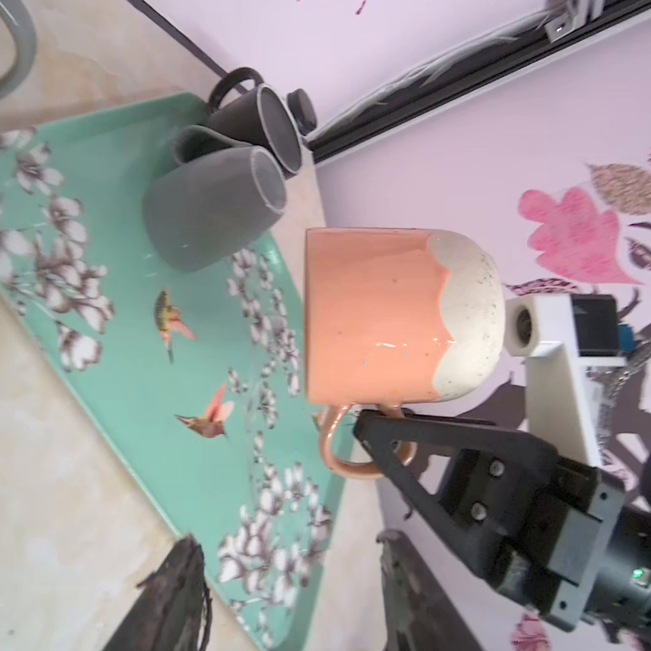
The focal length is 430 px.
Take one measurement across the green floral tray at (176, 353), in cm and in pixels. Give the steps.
Real size ~ 45.2 cm
Edges: (47, 123), (332, 517)
Apparent size = sqrt((332 - 47)**2 + (517 - 123)**2) = 486 px
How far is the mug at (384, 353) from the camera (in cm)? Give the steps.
Real size ~ 9.1 cm
Edges: (306, 353), (500, 353)
Apparent size = 500 - 306 = 194 px
Distance from the camera = focal length * real size / apparent size = 430 * 9.1 / 194 = 20.2 cm
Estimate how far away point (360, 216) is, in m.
0.776
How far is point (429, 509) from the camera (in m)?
0.211
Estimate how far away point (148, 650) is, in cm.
6.5
